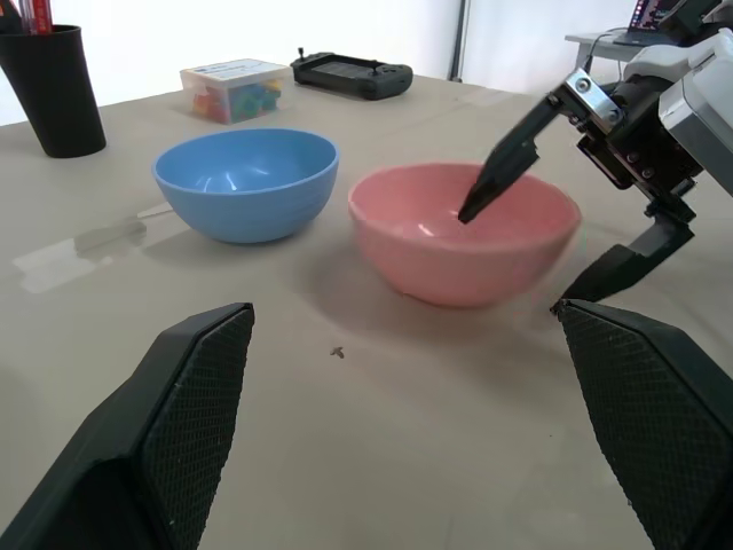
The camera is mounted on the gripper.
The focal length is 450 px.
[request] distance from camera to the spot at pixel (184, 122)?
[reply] Depth: 626 mm.
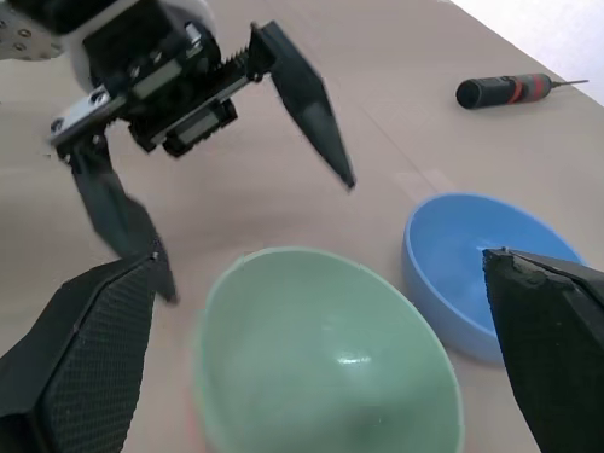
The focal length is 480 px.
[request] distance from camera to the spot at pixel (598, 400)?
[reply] Depth: 67 mm.
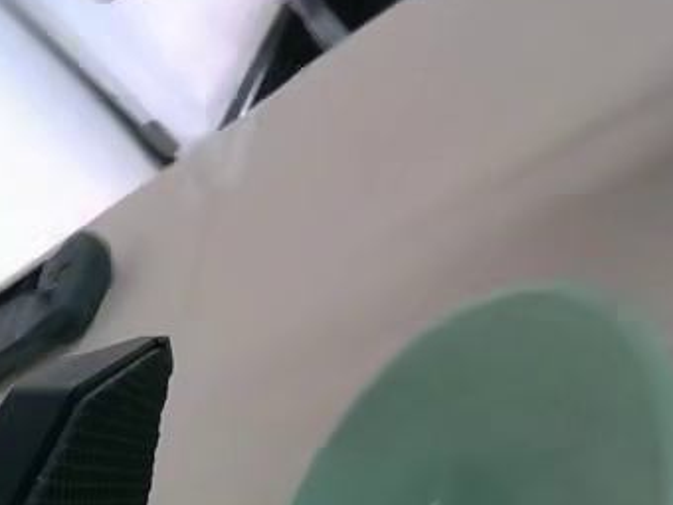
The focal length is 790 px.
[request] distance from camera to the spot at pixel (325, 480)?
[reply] Depth: 232 mm.
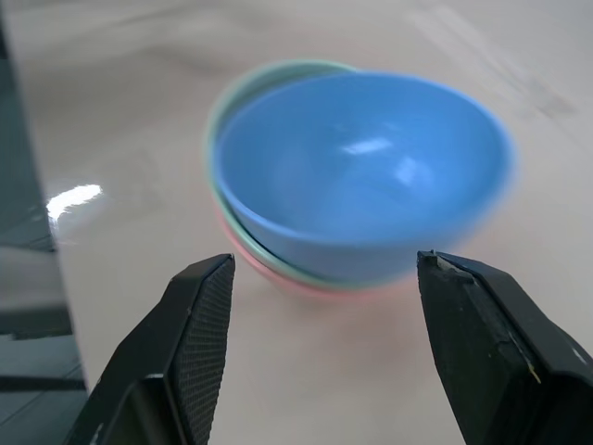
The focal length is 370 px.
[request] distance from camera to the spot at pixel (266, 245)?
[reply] Depth: 155 mm.
